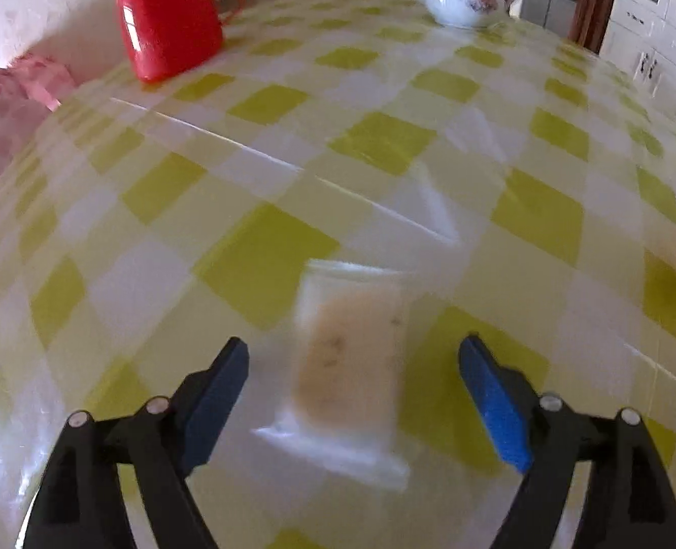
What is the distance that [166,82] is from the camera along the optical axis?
0.300 meters

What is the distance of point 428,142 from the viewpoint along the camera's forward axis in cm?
18.6

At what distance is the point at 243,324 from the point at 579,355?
0.505 feet

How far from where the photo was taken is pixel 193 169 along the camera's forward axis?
0.632ft

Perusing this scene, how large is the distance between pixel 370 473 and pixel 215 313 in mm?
95

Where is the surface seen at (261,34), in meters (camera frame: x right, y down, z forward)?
(-0.122, -0.357, 0.357)

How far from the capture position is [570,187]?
0.160m

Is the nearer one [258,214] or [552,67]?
[258,214]

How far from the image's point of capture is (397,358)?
11.9cm

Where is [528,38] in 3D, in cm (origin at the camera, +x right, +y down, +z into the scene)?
(31.5, -39.5, 33.8)

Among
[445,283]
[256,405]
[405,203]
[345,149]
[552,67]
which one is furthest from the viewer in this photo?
[552,67]

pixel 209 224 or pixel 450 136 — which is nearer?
pixel 209 224

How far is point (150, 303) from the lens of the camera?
5.53 inches

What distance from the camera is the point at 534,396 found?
0.072m

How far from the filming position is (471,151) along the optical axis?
0.180 m

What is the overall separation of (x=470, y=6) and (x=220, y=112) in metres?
0.364

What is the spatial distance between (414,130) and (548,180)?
9.8 cm
